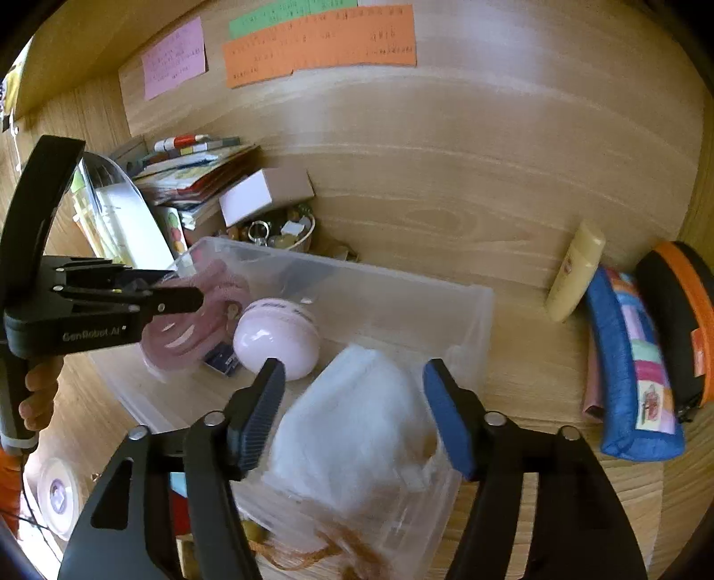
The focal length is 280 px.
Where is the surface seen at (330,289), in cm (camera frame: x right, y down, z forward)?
(-1.7, -0.6, 20.7)

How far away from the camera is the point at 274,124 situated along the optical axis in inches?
9.69

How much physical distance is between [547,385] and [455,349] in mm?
94

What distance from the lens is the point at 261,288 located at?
9.65 inches

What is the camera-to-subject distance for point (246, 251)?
0.221 meters

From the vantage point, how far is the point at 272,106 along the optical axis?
0.232 meters

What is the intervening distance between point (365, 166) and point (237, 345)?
200 millimetres

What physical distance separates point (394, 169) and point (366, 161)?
0.028 meters

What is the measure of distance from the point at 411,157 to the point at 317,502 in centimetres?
28.2

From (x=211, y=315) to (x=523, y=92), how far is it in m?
0.321

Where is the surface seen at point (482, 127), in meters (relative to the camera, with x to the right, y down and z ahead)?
(0.111, -0.145, 0.184)

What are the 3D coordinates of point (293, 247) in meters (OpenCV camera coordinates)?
(-0.055, -0.046, 0.251)

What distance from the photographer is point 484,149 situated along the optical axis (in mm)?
196

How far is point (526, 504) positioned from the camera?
4.62 inches

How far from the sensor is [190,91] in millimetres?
233

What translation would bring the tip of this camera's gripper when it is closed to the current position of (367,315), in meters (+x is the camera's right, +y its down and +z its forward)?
(0.010, -0.022, 0.080)

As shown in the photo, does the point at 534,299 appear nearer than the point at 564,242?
No

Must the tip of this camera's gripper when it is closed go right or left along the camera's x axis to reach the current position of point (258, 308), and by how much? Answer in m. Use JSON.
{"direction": "left", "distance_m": 0.065}

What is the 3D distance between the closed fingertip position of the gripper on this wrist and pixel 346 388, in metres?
0.040

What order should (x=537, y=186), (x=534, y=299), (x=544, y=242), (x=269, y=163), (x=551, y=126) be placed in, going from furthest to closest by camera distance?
1. (x=269, y=163)
2. (x=534, y=299)
3. (x=544, y=242)
4. (x=537, y=186)
5. (x=551, y=126)

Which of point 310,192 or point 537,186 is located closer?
point 537,186

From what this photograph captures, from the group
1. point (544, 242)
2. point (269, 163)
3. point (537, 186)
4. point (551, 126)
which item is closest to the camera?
point (551, 126)

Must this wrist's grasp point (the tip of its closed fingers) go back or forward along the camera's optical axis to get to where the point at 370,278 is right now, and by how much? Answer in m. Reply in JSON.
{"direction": "forward", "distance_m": 0.054}

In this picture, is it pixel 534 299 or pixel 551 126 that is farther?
pixel 534 299

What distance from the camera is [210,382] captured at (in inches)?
8.16

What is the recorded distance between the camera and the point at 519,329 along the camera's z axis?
0.741ft

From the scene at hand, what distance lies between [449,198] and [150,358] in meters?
0.292
